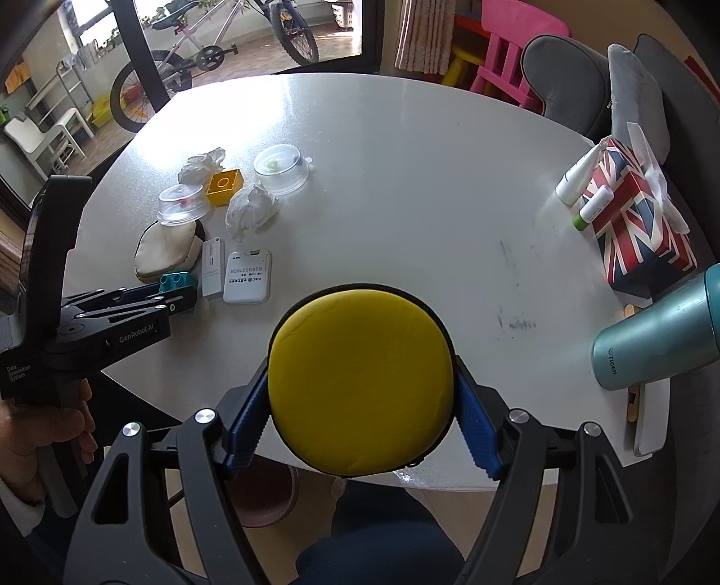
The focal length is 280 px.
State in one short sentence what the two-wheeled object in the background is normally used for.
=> It is used for riding from place to place.
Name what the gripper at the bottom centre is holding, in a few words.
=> A round yellow case
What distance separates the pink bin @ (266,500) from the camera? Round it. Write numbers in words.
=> forty-three centimetres
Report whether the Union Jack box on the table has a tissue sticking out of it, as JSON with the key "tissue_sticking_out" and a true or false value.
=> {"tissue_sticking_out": true}
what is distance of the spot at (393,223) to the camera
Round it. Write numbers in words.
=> twenty-four centimetres
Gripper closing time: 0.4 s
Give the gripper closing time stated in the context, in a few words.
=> 0.4 s
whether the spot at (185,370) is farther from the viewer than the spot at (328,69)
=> no
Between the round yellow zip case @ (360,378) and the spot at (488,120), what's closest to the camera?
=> the round yellow zip case @ (360,378)
